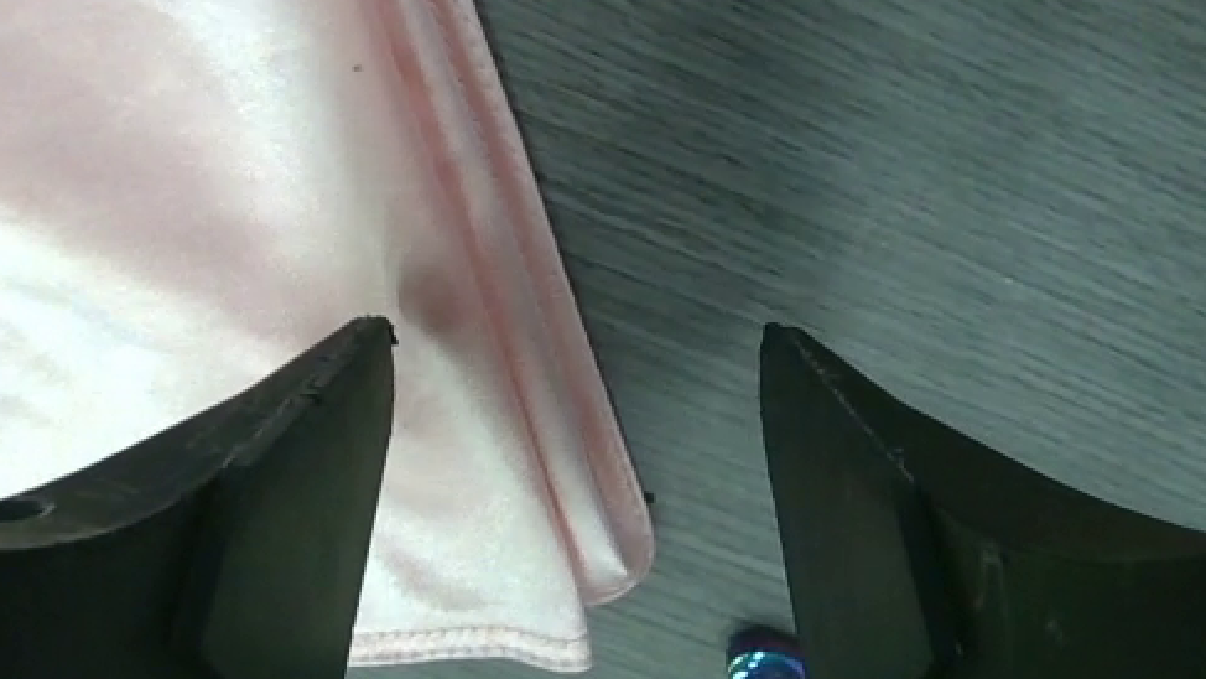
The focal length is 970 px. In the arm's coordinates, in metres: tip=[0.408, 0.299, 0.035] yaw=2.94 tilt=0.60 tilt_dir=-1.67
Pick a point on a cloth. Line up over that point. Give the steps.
Cloth: at (149, 105)
Going straight down, the gripper lands at: (580, 311)
Offset right in the picture ~ -0.069 m
Offset up in the picture ~ 0.035 m
Picture right, in the arm's axes = (cos(yaw), sin(yaw)) = (cos(2.94), sin(2.94)) = (-0.980, 0.200)
Picture up, in the arm's axes = (-sin(yaw), cos(yaw)) = (-0.200, -0.980)
Move = offset right * picture right + offset up * picture up = -0.069 * (-0.980, 0.200) + 0.035 * (-0.200, -0.980) = (0.061, -0.048) m
Goal = tip + move = (0.408, 0.299) + (0.061, -0.048) = (0.469, 0.251) m
Length of the move = sqrt(0.061**2 + (-0.048)**2) = 0.078 m
Lined up already (within 0.02 m)? 0.078 >= 0.02, so no
